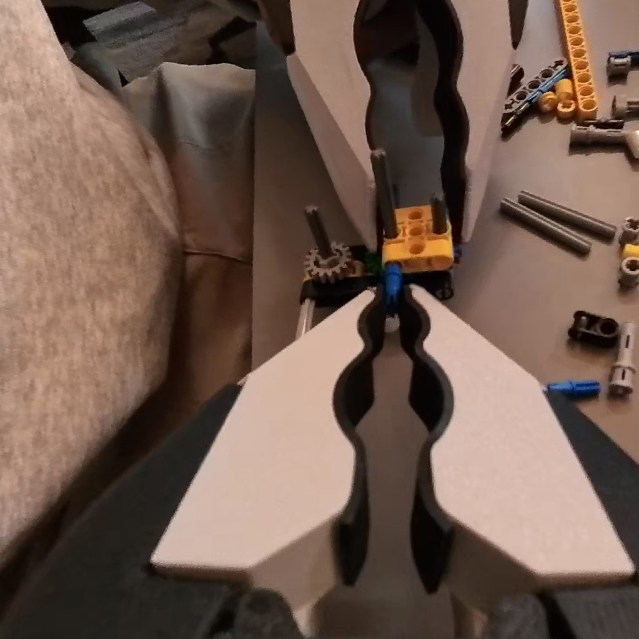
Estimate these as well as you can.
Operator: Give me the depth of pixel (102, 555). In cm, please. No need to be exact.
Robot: about 7 cm
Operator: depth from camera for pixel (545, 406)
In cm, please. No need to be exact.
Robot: about 8 cm
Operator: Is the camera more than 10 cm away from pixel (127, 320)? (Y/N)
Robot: Y
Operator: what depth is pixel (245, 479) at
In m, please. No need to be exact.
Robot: about 0.08 m
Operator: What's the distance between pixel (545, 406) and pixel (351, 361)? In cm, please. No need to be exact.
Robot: about 4 cm
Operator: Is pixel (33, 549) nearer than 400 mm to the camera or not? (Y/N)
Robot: Y
